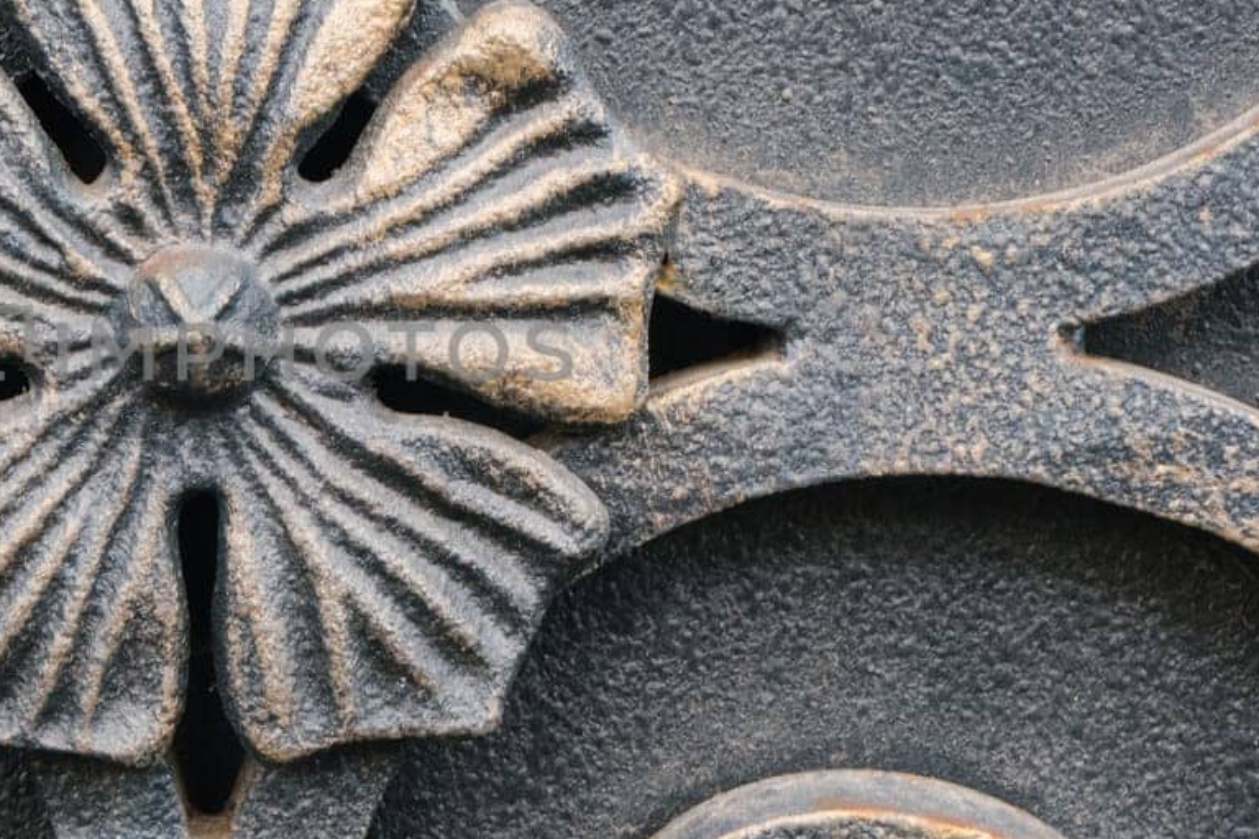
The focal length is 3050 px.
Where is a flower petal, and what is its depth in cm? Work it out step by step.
Pixel: (209, 22)
Opposite edges: (25, 22), (412, 10)
Size in the image = √((412 − 25)² + (22 − 10)²) = 387 px
Physical size ≈ 4.5 cm
Depth = focal length × physical size / size in the image = 3050 × 4.5 / 387 = 35.5 cm
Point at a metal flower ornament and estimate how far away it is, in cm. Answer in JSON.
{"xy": [197, 320], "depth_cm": 34.7}
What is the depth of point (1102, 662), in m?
0.381
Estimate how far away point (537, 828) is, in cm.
38.2
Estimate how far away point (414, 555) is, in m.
0.359
